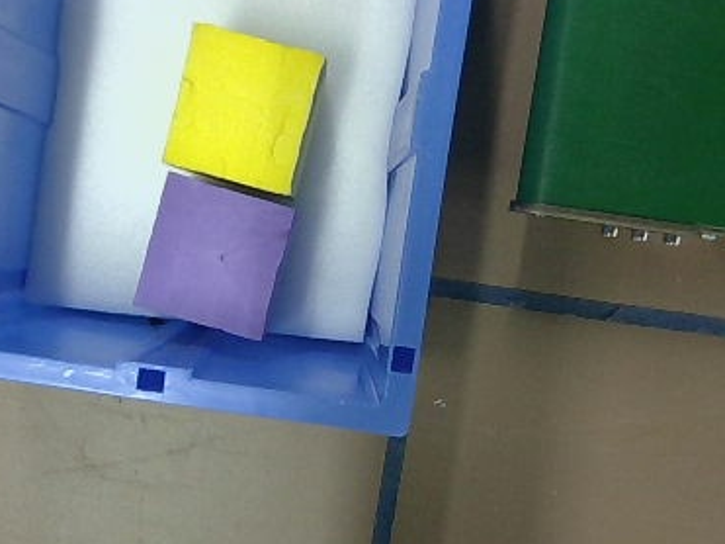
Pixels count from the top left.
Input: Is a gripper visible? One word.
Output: No
Input: Check if the point at (643, 280) is closer to camera than the yellow block at pixel (241, 108).
Output: Nope
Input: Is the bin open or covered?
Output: The bin is open at the top.
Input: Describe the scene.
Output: A blue plastic bin with a white liner holds a yellow block and a purple block next to each other. The bin sits on a brownish tiled surface with dark lines between the tiles. Part of a green object with small metallic bits along its edge is visible at the upper right.
Input: If you stretched a string from the point at (200, 151) straight to the point at (561, 449), how long would it be?
Output: 0.250 m
Input: Say how far the purple block at pixel (215, 259) is from the yellow block at pixel (241, 108).
Output: 0.066 m
Input: Quick one: the point at (331, 323) nearer the lens than the point at (219, 202)?
Output: Nope
